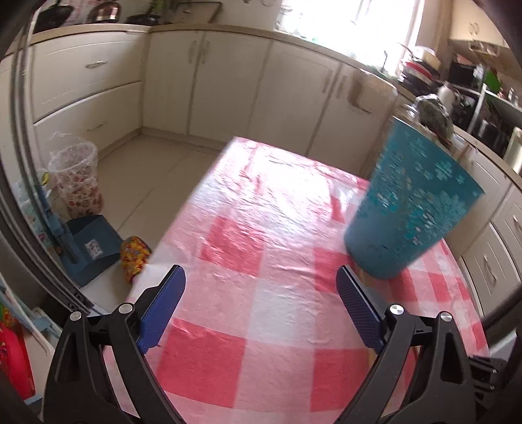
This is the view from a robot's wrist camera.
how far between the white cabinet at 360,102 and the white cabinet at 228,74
Straight-line distance, the white cabinet at 360,102 to the white cabinet at 228,74: 692 millimetres.

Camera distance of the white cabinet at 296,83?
From where the picture was taken, the white cabinet at 296,83 is about 873 millimetres away.

